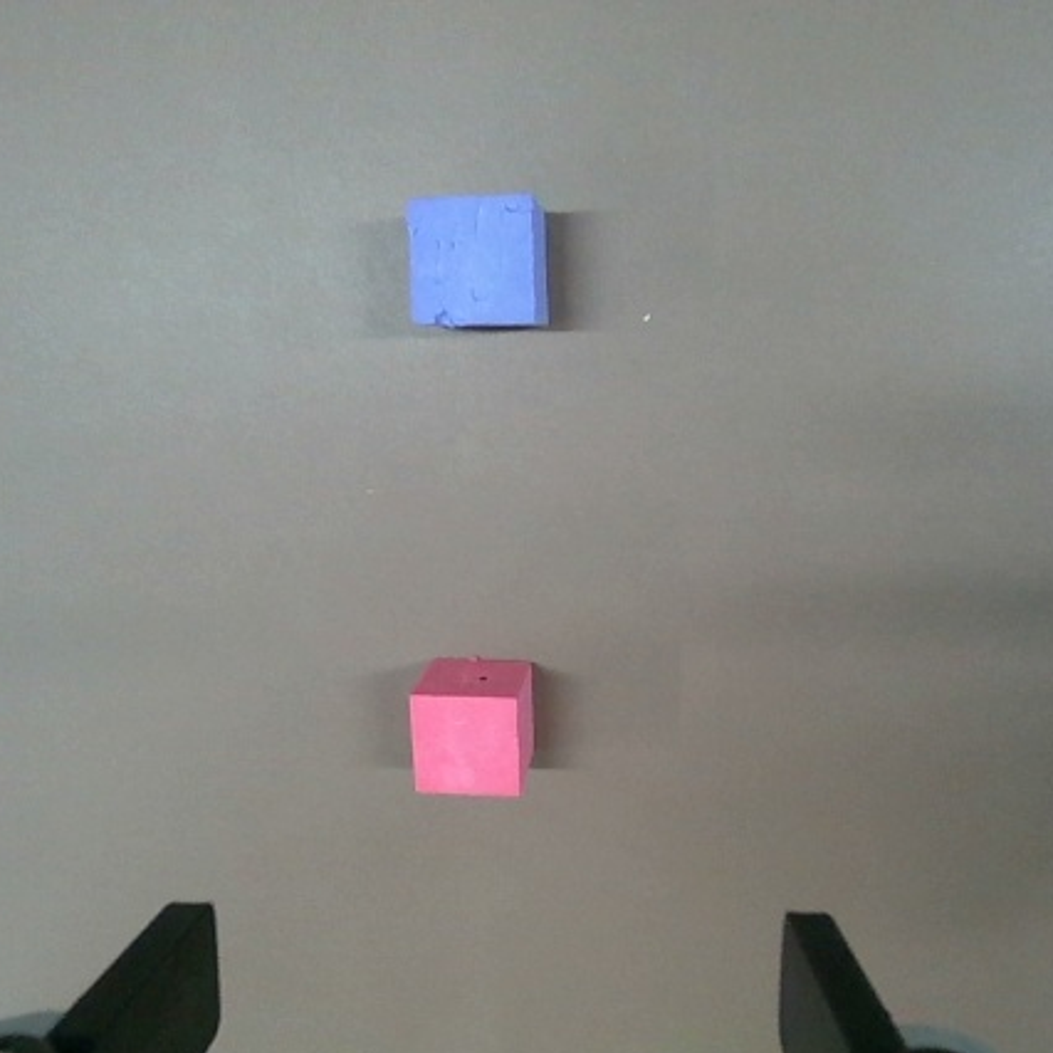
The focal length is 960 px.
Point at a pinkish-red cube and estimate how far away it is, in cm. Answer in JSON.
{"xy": [475, 727], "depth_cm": 52.2}
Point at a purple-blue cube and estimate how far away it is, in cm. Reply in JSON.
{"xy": [475, 260], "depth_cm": 45.5}
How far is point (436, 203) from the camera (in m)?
0.45
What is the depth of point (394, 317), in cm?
52.3
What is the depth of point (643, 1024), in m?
0.63
